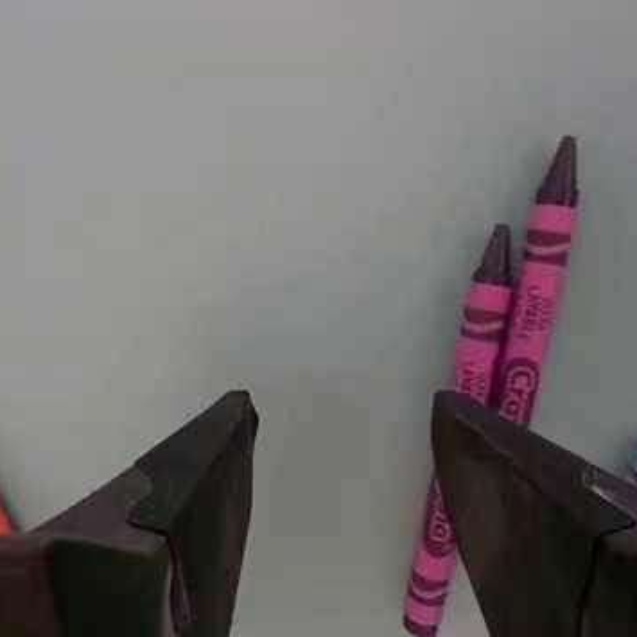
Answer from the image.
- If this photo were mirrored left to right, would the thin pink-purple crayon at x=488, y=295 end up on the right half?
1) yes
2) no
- 2)
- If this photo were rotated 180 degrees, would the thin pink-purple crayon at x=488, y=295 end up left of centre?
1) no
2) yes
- 2)
